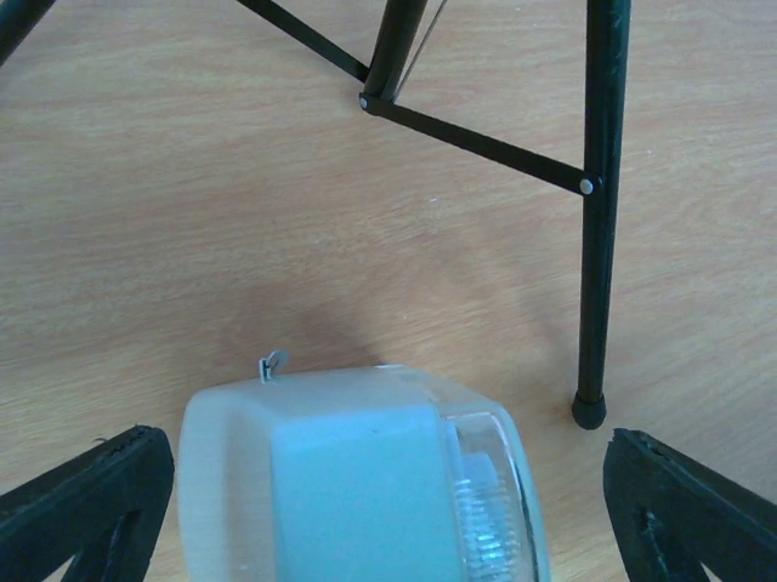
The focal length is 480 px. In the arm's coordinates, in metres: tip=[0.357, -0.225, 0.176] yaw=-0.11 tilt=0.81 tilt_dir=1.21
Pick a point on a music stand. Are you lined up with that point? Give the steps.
Music stand: pixel (603, 182)
Going straight down, the gripper lands at: (387, 455)
Offset right in the image ≈ 0.094 m
Offset up in the image ≈ 0.099 m
Image right, in the arm's axes = (cos(yaw), sin(yaw)) = (cos(-0.11), sin(-0.11)) = (0.994, -0.110)
Image up, in the arm's axes = (-sin(yaw), cos(yaw)) = (0.110, 0.994)
Move = offset right · image right + offset up · image up = 0.094 · (0.994, -0.110) + 0.099 · (0.110, 0.994) = (0.104, 0.088) m
Goal = tip + move = (0.357, -0.225) + (0.104, 0.088) = (0.461, -0.137) m
Distance to move = √(0.104² + 0.088²) = 0.136 m
Lined up (within 0.02 m)? 0.136 ≥ 0.02, so no
